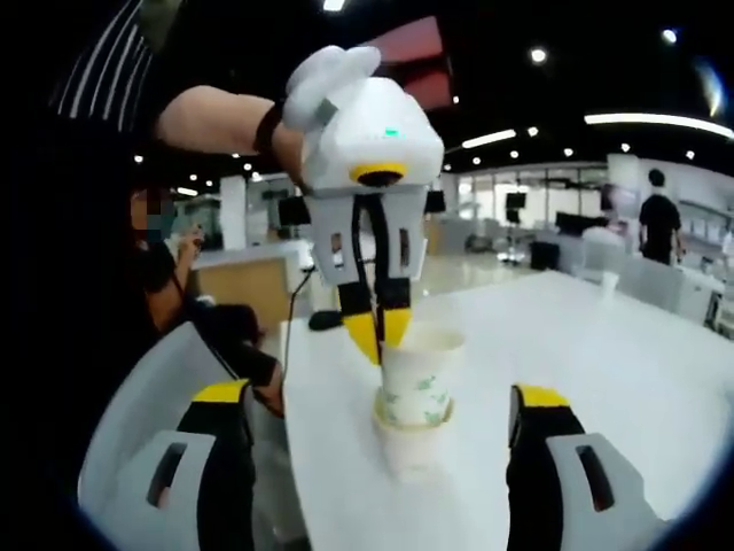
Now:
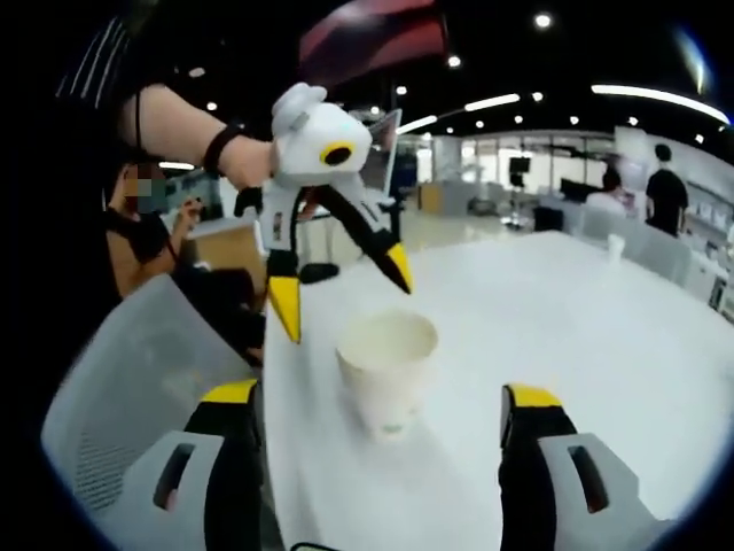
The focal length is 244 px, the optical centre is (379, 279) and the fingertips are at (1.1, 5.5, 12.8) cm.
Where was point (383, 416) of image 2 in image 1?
[407, 458]
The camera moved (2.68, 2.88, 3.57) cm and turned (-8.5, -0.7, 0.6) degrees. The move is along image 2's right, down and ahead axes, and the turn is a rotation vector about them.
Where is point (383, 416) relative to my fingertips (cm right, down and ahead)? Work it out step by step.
Match in image 1: (407, 458)
Lens distortion: too large to triangulate
Estimated depth ≈ 15.9 cm
Right of the camera ≈ 0.3 cm
Down from the camera ≈ 10.0 cm
From the fingertips = (right, down, depth) - fingertips = (0.3, 10.0, 15.9) - (1.1, 5.5, 12.8) = (-0.8, 4.5, 3.1) cm
Between the fingers? no
